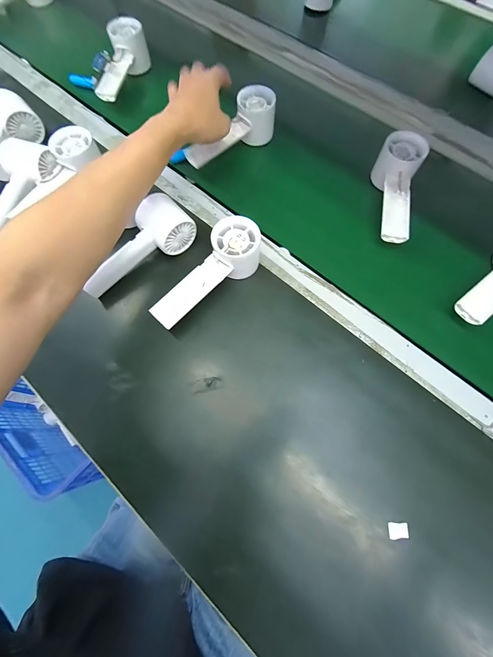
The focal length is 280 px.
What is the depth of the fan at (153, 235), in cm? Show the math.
Edges: (167, 195), (96, 298)
Real size ≈ 15.9 cm
Size in the image = √((167 − 96)² + (298 − 195)²) = 125 px
Depth = focal length × real size ÷ size in the image = 280 × 15.9 ÷ 125 = 35.6 cm
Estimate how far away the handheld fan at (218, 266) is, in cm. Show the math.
Edges: (253, 221), (168, 330)
Real size ≈ 17.1 cm
Size in the image = √((253 − 168)² + (330 − 221)²) = 138 px
Depth = focal length × real size ÷ size in the image = 280 × 17.1 ÷ 138 = 34.7 cm
